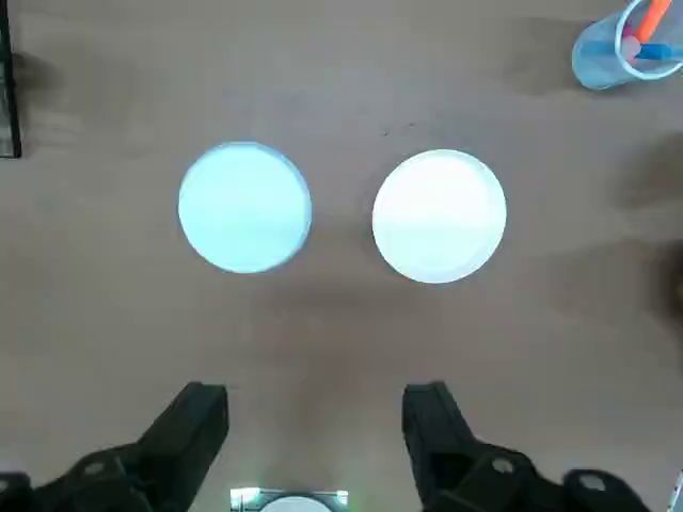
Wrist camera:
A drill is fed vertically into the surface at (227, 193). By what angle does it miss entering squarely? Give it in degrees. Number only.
4
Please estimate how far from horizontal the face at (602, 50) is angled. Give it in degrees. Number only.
84
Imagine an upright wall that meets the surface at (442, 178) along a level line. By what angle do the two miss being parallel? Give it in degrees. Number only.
71
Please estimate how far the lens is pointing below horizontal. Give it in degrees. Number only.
76
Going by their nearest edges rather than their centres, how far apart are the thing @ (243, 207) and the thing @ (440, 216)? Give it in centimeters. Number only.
8
